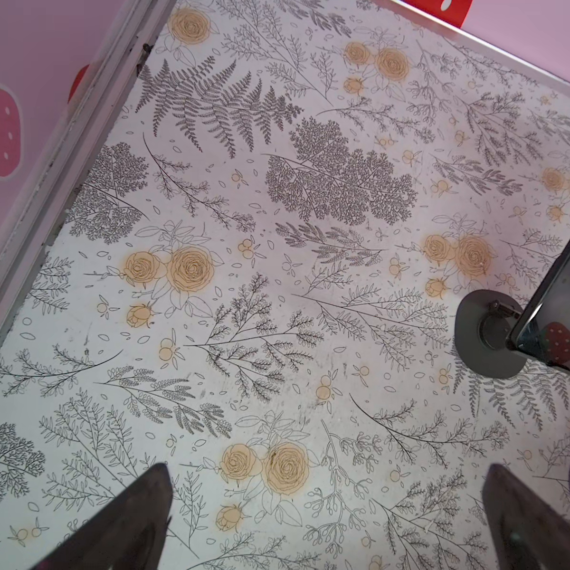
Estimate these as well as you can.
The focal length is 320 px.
How far laterally do the gripper fingers have to travel to be aligned with the round-based stand at (x=480, y=327)? Give it in cm.

right by 14.6 cm

Distance of the round-based stand at (x=480, y=327) from the lens? Give it in cm.

31.1 cm

